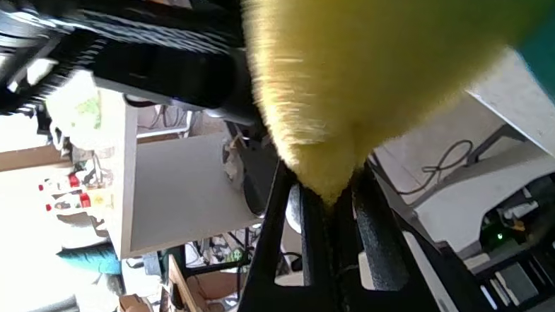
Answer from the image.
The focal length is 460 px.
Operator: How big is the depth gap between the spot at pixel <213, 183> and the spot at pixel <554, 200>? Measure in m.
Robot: 1.05 metres
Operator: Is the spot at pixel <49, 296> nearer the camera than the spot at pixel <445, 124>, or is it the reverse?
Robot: the spot at pixel <445, 124>
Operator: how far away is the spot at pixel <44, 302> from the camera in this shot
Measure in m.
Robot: 3.69 metres
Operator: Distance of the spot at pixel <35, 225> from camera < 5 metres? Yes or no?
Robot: yes
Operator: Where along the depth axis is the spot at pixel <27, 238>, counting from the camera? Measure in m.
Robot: 3.47 metres
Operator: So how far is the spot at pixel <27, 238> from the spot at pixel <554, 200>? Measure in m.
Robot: 3.59 metres
